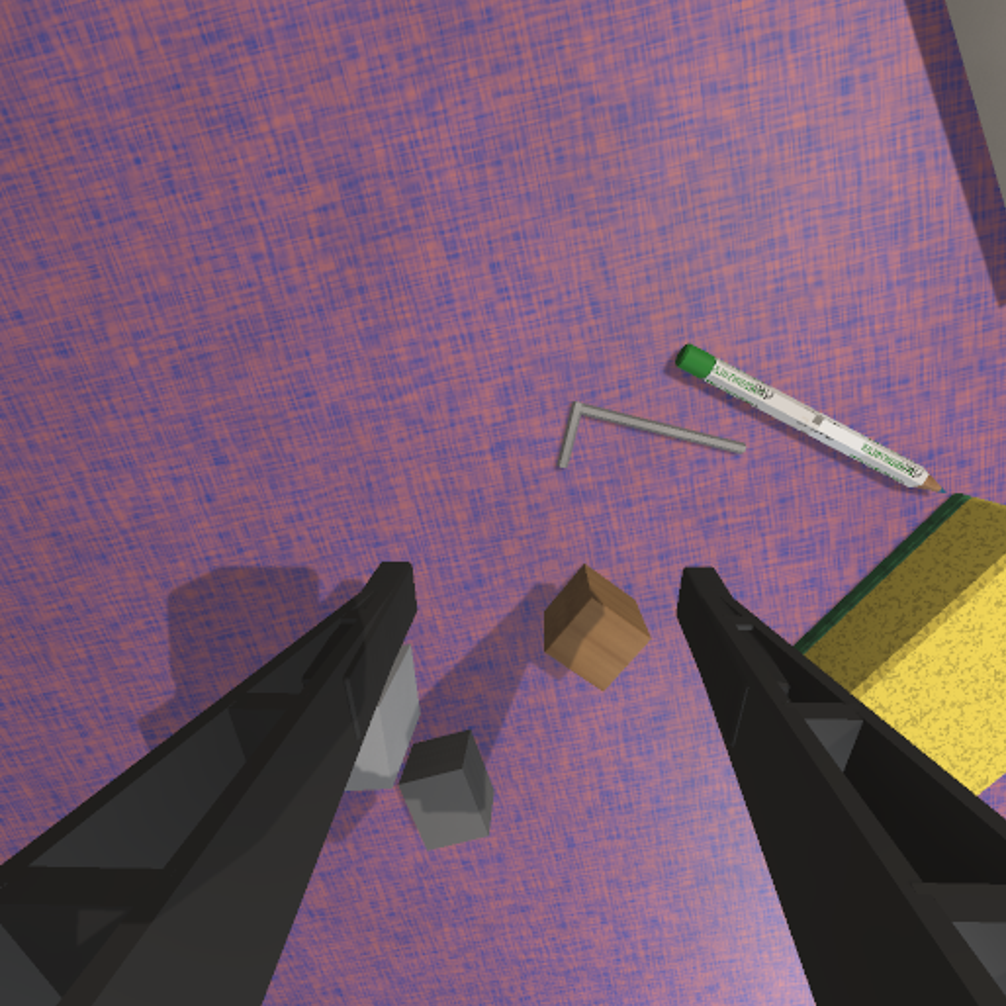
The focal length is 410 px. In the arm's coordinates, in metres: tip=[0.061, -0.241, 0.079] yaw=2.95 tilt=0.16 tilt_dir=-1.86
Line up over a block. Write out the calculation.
Block: pixel (447, 789)
Spot straight below the gripper: (545, 511)
Error right in the image ≈ -0.042 m
Error up in the image ≈ -0.120 m
Image right, in the arm's axes = (cos(yaw), sin(yaw)) = (cos(2.95), sin(2.95)) = (-0.982, 0.190)
Image up, in the arm's axes = (-sin(yaw), cos(yaw)) = (-0.190, -0.982)
Move = error right × image right + error up × image up = -0.042 × (-0.982, 0.190) + (-0.120) × (-0.190, -0.982) = (0.064, 0.110) m
Goal = tip + move = (0.061, -0.241) + (0.064, 0.110) = (0.125, -0.131) m
Distance to move = √(0.064² + 0.110²) = 0.127 m
Lined up before moving (within 0.02 m)? 0.127 ≥ 0.02, so no
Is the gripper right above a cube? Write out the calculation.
Cube: pixel (594, 629)
Spot straight below the gripper: (545, 511)
Error right in the image ≈ 0.018 m
Error up in the image ≈ -0.037 m
Image right, in the arm's axes = (cos(yaw), sin(yaw)) = (cos(2.95), sin(2.95)) = (-0.982, 0.190)
Image up, in the arm's axes = (-sin(yaw), cos(yaw)) = (-0.190, -0.982)
Move = error right × image right + error up × image up = 0.018 × (-0.982, 0.190) + (-0.037) × (-0.190, -0.982) = (-0.011, 0.040) m
Goal = tip + move = (0.061, -0.241) + (-0.011, 0.040) = (0.050, -0.201) m
Distance to move = √((-0.011)² + 0.040²) = 0.041 m
Lined up (within 0.02 m)? 0.041 ≥ 0.02, so no
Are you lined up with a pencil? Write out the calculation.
Pencil: pixel (803, 417)
Spot straight below the gripper: (545, 511)
Error right in the image ≈ 0.099 m
Error up in the image ≈ 0.042 m
Image right, in the arm's axes = (cos(yaw), sin(yaw)) = (cos(2.95), sin(2.95)) = (-0.982, 0.190)
Image up, in the arm's axes = (-sin(yaw), cos(yaw)) = (-0.190, -0.982)
Move = error right × image right + error up × image up = 0.099 × (-0.982, 0.190) + 0.042 × (-0.190, -0.982) = (-0.105, -0.022) m
Goal = tip + move = (0.061, -0.241) + (-0.105, -0.022) = (-0.044, -0.263) m
Distance to move = √((-0.105)² + (-0.022)²) = 0.107 m
Lined up (within 0.02 m)? 0.107 ≥ 0.02, so no
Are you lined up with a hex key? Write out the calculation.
Hex key: pixel (637, 423)
Spot straight below the gripper: (545, 511)
Error right in the image ≈ 0.037 m
Error up in the image ≈ 0.038 m
Image right, in the arm's axes = (cos(yaw), sin(yaw)) = (cos(2.95), sin(2.95)) = (-0.982, 0.190)
Image up, in the arm's axes = (-sin(yaw), cos(yaw)) = (-0.190, -0.982)
Move = error right × image right + error up × image up = 0.037 × (-0.982, 0.190) + 0.038 × (-0.190, -0.982) = (-0.044, -0.030) m
Goal = tip + move = (0.061, -0.241) + (-0.044, -0.030) = (0.017, -0.271) m
Distance to move = √((-0.044)² + (-0.030)²) = 0.053 m
Lined up (within 0.02 m)? 0.053 ≥ 0.02, so no
